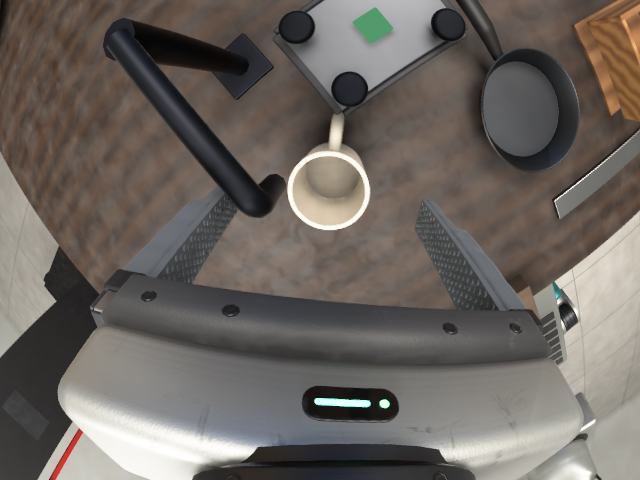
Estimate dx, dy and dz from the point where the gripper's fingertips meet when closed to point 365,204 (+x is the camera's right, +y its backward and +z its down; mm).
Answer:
(35, -67, -7)

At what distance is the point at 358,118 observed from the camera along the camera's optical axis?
319mm

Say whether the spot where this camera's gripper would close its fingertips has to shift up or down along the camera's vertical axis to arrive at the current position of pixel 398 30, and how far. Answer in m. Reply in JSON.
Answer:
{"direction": "up", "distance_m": 0.128}

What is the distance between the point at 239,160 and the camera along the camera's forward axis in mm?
353

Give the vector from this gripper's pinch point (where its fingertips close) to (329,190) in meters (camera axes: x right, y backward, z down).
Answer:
(0.004, -0.148, -0.034)

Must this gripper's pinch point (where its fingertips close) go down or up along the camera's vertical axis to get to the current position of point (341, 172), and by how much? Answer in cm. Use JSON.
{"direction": "up", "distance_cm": 5.3}

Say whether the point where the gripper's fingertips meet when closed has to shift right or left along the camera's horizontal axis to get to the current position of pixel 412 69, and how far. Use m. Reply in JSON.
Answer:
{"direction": "right", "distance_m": 0.061}

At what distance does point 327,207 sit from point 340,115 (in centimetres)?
10.7

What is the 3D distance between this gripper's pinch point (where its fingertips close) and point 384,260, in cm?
21.2

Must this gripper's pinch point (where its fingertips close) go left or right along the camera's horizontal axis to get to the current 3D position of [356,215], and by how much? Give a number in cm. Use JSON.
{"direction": "right", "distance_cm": 2.7}

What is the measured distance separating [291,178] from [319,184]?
3.45 inches

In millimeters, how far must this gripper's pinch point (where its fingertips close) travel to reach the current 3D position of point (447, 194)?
209

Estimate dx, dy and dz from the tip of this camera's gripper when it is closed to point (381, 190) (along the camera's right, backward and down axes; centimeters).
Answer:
(6.7, -14.8, -3.4)

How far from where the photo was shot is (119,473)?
7.357 feet

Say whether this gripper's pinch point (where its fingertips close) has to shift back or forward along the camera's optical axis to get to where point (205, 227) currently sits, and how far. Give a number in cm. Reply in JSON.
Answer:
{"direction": "back", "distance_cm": 6.4}

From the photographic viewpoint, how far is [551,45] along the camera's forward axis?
0.791 ft

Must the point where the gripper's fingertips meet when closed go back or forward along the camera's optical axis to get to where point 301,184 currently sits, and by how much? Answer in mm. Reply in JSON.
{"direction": "forward", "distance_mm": 114}

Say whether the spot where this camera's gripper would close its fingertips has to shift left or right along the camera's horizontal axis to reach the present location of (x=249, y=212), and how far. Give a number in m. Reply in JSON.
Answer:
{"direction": "left", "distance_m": 0.042}

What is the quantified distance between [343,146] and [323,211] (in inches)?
2.89

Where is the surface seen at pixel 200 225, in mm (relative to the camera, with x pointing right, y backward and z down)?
(-58, -136, -7)
